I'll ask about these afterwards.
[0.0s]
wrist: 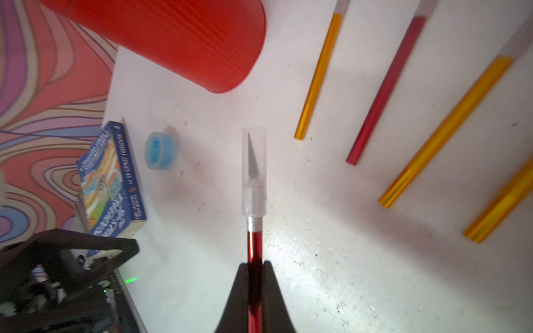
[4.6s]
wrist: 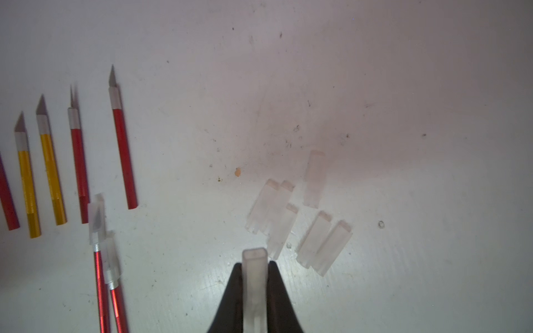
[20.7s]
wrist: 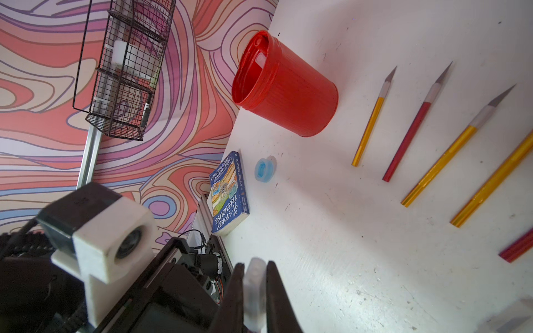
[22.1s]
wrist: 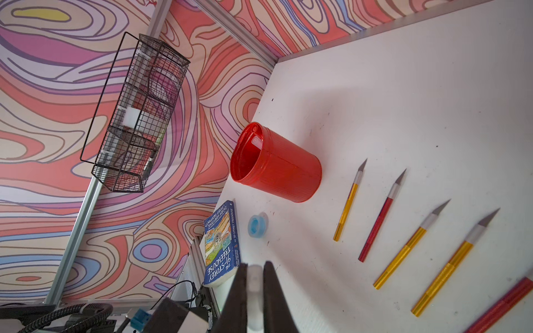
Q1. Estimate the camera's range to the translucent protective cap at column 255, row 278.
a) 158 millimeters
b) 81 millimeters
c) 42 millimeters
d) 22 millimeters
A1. b) 81 millimeters

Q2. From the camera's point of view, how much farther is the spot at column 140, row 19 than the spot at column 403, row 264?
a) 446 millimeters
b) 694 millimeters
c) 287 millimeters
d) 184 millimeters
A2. c) 287 millimeters

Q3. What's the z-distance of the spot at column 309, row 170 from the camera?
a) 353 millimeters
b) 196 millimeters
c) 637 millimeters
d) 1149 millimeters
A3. a) 353 millimeters

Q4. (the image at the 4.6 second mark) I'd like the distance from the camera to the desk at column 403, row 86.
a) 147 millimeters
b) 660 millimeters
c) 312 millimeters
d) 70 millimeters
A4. a) 147 millimeters

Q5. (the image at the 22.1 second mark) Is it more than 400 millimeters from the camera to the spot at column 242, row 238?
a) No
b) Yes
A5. b) Yes

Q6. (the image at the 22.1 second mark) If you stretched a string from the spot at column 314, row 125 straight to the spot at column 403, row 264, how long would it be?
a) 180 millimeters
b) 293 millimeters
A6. b) 293 millimeters

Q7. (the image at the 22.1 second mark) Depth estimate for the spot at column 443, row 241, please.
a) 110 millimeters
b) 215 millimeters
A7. b) 215 millimeters

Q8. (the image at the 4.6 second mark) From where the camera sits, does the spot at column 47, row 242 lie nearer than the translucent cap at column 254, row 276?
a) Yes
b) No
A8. b) No

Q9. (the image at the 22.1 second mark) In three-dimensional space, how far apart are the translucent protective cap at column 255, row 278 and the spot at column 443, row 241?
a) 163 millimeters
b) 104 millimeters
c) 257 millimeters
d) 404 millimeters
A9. c) 257 millimeters

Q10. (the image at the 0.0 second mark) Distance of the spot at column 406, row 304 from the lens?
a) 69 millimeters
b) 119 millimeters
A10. b) 119 millimeters

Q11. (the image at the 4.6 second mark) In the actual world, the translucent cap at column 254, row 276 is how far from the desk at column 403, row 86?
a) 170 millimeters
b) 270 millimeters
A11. a) 170 millimeters

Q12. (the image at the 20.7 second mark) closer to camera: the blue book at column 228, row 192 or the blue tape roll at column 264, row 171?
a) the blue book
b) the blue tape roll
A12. b) the blue tape roll

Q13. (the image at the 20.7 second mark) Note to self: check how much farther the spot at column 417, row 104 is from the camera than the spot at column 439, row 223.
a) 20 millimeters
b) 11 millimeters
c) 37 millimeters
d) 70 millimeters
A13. c) 37 millimeters

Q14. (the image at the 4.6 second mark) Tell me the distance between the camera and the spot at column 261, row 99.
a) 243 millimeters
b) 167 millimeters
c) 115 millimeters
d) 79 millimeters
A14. b) 167 millimeters

